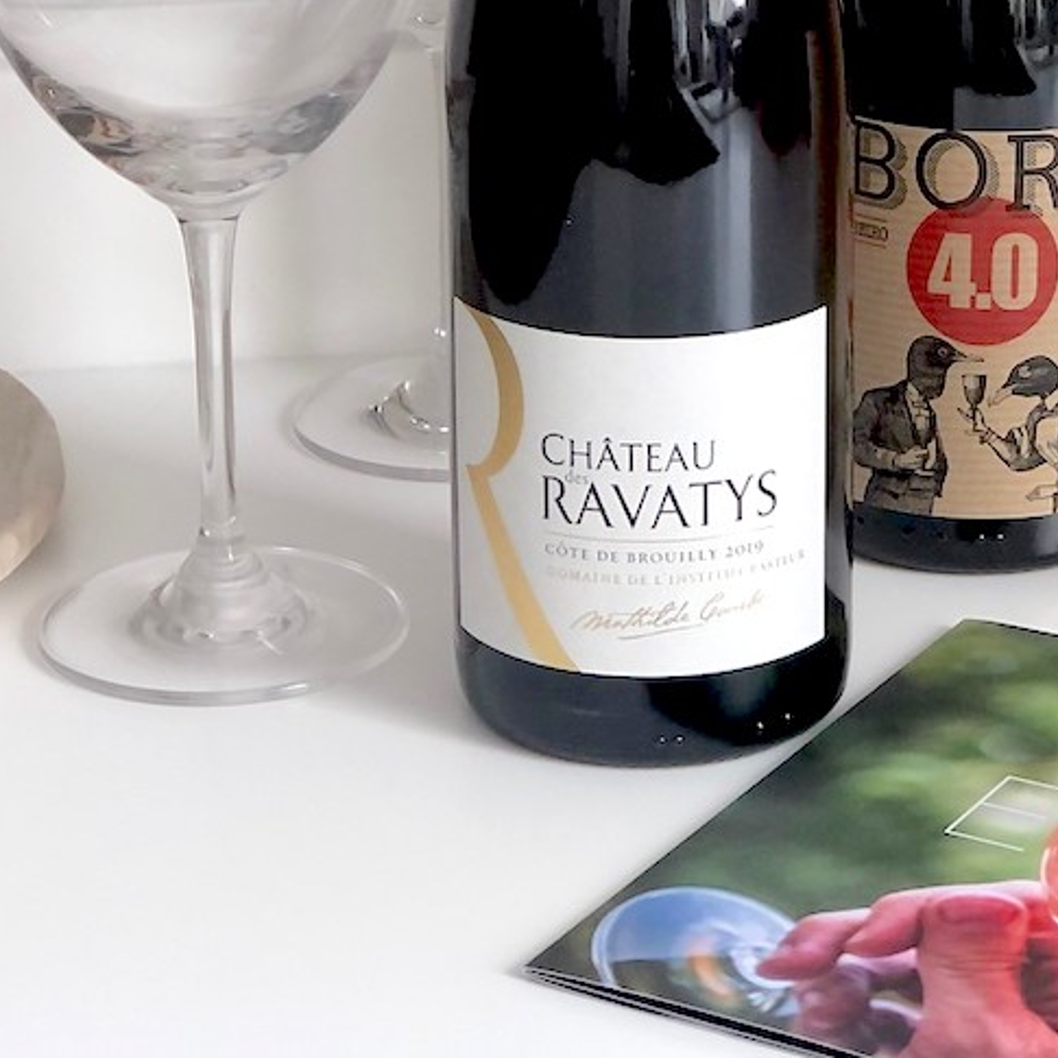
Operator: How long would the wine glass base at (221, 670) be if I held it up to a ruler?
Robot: Roughly 0.076 m
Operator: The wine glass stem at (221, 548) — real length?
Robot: Roughly 0.089 m
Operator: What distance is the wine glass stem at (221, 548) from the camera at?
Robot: Roughly 0.965 m
